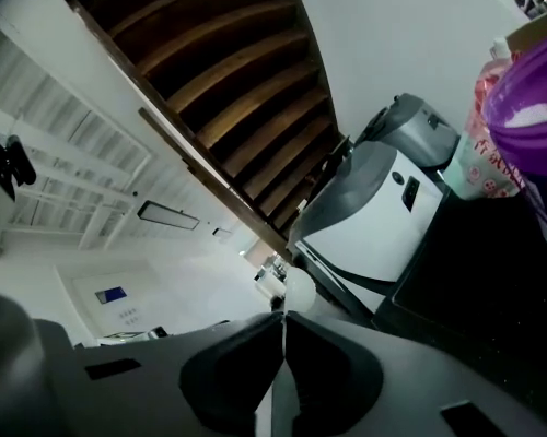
In this image, which is closer: the point at column 239, row 177 or the point at column 164, row 178?
The point at column 239, row 177.
Which one is less deep in the scene, the point at column 166, row 138 or the point at column 189, row 133?
The point at column 189, row 133.
Distance of the point at column 247, row 167 from the lens, in centimeters?
Roughly 125.7 cm.
What distance separates the point at column 432, row 211 from the camera, in centimeters?
Roughly 42.2 cm.
What is the depth value of the point at column 383, row 303, in centimeters?
Roughly 24.5 cm.
In the actual world, the point at column 189, row 133 is how far from the point at column 247, row 167, in centimeters?
Roughly 49.4 cm.
